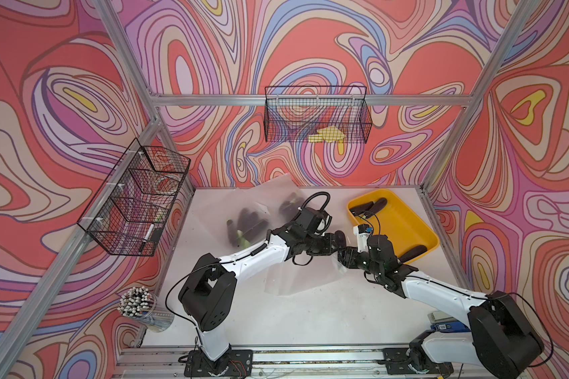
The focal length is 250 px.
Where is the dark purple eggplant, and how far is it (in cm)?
(231, 235), 101.9 cm
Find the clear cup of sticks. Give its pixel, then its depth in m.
(139, 303), 0.693 m
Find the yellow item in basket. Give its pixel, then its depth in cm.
(328, 134), 92.7 cm
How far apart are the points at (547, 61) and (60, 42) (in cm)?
122.6
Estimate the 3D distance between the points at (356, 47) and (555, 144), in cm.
62.3
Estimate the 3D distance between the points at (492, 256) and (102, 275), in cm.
123.5
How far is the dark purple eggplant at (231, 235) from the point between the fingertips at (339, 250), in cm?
45.3
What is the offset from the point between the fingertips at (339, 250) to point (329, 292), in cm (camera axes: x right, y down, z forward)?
-2.3, 16.3, 5.6
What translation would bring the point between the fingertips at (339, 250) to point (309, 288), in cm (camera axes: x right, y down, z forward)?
-9.8, 15.0, 6.2
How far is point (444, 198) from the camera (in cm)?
111.9
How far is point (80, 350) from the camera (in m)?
0.628
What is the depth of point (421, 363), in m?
0.659
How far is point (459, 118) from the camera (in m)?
0.974
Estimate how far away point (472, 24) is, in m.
0.757
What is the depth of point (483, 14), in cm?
73.6
